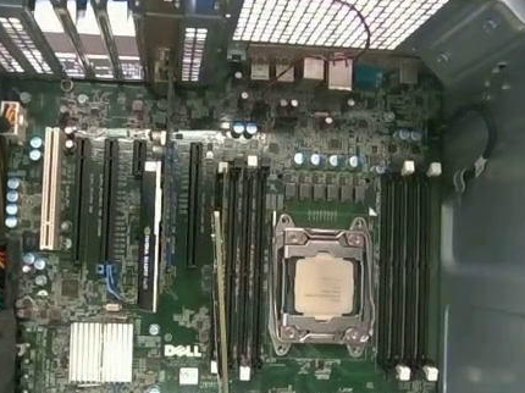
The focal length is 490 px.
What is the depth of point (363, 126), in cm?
36.4
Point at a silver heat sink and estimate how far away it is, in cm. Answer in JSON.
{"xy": [100, 352], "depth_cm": 34.0}
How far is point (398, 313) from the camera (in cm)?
35.8
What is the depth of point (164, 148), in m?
0.299
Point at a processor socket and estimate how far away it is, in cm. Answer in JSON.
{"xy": [320, 288], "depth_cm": 35.1}
